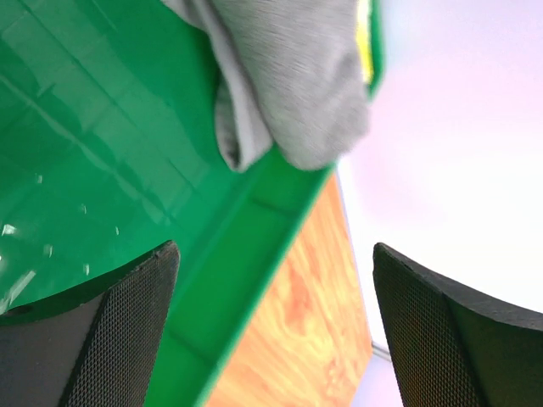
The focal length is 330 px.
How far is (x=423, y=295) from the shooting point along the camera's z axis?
0.317 feet

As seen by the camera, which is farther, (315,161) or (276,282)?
(276,282)

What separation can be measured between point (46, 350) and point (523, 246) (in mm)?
478

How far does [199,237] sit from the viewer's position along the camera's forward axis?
0.857ft

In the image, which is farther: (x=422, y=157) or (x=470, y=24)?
(x=422, y=157)

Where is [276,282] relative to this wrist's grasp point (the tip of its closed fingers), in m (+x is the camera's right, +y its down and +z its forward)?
(0.000, 0.070, 0.241)

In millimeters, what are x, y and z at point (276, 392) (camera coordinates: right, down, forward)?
(-1, 268, 473)

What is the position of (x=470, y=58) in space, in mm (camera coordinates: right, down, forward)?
(161, -123, 273)

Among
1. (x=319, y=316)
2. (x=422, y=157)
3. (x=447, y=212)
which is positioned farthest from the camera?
(x=319, y=316)

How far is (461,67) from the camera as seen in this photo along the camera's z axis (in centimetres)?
28.1

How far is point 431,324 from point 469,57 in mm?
267

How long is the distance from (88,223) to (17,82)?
7.7 centimetres

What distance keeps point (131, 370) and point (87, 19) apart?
157 millimetres

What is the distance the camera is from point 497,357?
0.212 feet

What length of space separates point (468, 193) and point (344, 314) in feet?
1.207

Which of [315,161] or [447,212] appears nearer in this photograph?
[315,161]

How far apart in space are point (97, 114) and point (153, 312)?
113 millimetres

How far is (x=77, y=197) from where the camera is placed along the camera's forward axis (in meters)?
0.176

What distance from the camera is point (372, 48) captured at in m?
0.293

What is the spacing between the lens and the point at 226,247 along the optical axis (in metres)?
0.268

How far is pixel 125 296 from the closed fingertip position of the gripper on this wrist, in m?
0.068

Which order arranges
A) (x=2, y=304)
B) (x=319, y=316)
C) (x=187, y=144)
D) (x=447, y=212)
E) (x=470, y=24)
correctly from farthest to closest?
(x=319, y=316)
(x=447, y=212)
(x=470, y=24)
(x=187, y=144)
(x=2, y=304)

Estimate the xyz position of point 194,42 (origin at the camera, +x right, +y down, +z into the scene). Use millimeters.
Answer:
(-52, -103, 207)

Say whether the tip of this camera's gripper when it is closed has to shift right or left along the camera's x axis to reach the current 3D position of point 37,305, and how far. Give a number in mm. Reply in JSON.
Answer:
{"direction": "left", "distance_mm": 57}

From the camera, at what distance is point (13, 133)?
145 mm

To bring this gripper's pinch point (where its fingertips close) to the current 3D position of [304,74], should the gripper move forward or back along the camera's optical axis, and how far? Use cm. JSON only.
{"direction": "forward", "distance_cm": 4.0}

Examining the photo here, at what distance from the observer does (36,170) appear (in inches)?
6.17
